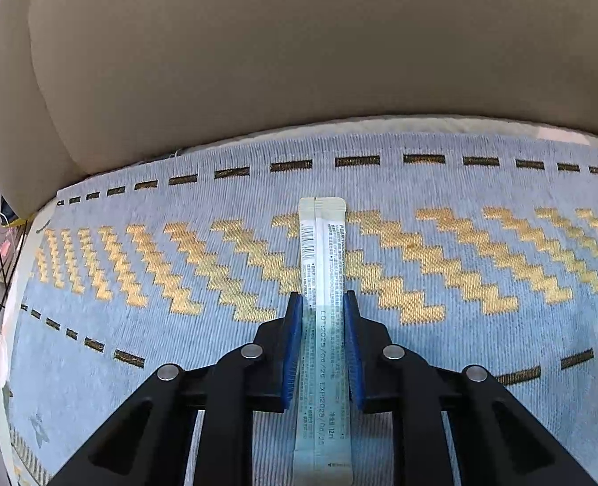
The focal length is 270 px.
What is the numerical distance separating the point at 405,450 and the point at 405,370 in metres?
0.03

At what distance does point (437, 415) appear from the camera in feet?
0.17

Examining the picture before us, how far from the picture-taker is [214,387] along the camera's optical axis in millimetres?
64

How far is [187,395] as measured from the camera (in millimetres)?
67

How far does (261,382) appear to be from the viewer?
71mm

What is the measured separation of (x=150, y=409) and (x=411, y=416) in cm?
7.0

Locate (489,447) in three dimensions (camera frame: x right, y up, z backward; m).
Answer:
(0.043, -0.049, -0.039)

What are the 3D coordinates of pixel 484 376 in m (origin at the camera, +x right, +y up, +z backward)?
(0.055, -0.040, -0.061)

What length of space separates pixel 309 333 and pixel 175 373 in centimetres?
6.7

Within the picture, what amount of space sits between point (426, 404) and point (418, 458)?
0.056 feet

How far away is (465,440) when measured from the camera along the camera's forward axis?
0.155ft

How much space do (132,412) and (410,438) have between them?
72 millimetres

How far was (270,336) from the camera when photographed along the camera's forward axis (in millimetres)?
93

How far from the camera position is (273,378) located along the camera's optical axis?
7.3 centimetres

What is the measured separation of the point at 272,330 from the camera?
0.10m

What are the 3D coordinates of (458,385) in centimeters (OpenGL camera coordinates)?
(4.6, -4.2, -6.2)

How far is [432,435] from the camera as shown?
45 mm
